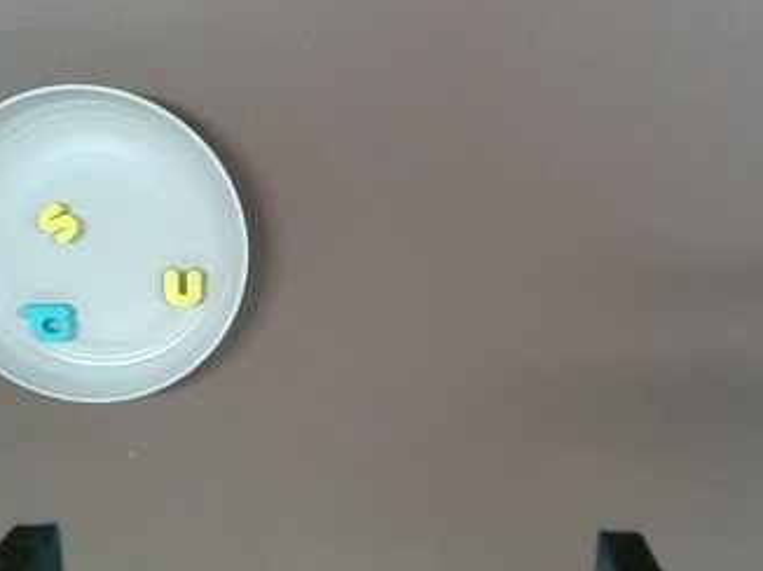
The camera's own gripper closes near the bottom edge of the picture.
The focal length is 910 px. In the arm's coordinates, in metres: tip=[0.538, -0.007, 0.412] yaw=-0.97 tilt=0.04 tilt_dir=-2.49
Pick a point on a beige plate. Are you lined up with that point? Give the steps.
Beige plate: at (111, 143)
Going straight down, the gripper lands at: (372, 215)
Offset right in the picture ≈ -0.159 m
Offset up in the picture ≈ 0.049 m
Picture right, in the arm's axes = (cos(yaw), sin(yaw)) = (cos(-0.97), sin(-0.97)) = (0.565, -0.825)
Picture up, in the arm's axes = (-sin(yaw), cos(yaw)) = (0.825, 0.565)
Move = offset right × picture right + offset up × picture up = -0.159 × (0.565, -0.825) + 0.049 × (0.825, 0.565) = (-0.049, 0.159) m
New position = tip + move = (0.538, -0.007) + (-0.049, 0.159) = (0.489, 0.152) m
Distance to move = √((-0.049)² + 0.159²) = 0.166 m
Lined up (within 0.02 m)? 0.166 ≥ 0.02, so no
